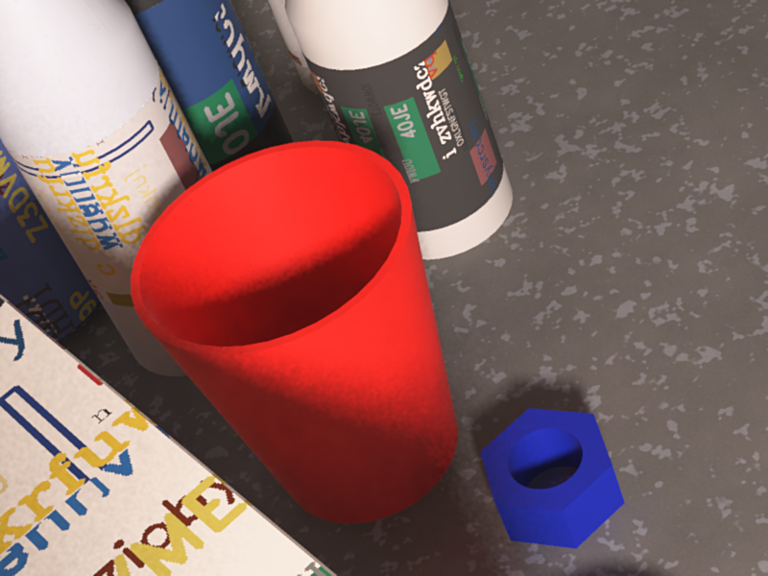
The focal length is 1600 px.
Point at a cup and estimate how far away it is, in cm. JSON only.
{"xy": [279, 275], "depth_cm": 54.7}
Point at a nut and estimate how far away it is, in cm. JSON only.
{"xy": [540, 453], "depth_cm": 52.4}
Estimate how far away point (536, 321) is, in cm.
57.8
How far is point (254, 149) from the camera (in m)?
0.640
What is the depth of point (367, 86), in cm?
55.8
